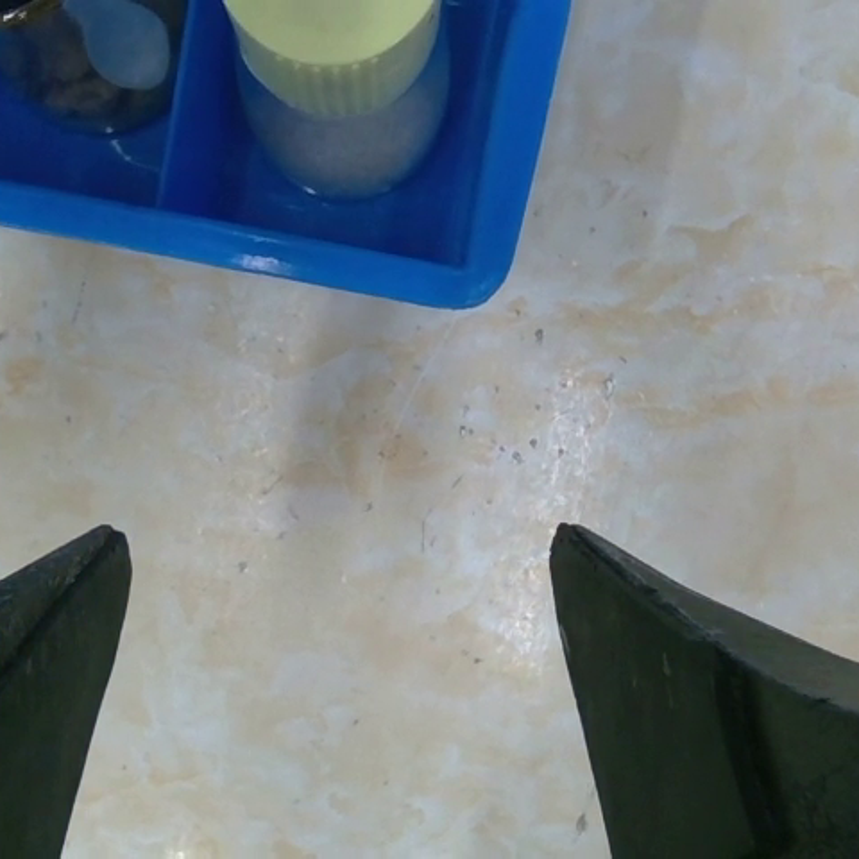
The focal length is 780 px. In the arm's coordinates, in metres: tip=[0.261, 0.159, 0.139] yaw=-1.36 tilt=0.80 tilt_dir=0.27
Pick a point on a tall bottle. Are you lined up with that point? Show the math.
Tall bottle: at (340, 58)
Going straight down, the gripper lands at: (364, 467)
Offset right in the picture ≈ -0.001 m
Offset up in the picture ≈ 0.094 m
Picture right, in the arm's axes = (cos(yaw), sin(yaw)) = (cos(-1.36), sin(-1.36)) = (0.209, -0.978)
Picture up, in the arm's axes = (-sin(yaw), cos(yaw)) = (0.978, 0.209)
Move = offset right × picture right + offset up × picture up = -0.001 × (0.209, -0.978) + 0.094 × (0.978, 0.209) = (0.092, 0.021) m
Goal = tip + move = (0.261, 0.159) + (0.092, 0.021) = (0.353, 0.180) m
Length of the move = √(0.092² + 0.021²) = 0.094 m
Lined up (within 0.02 m)? 0.094 ≥ 0.02, so no
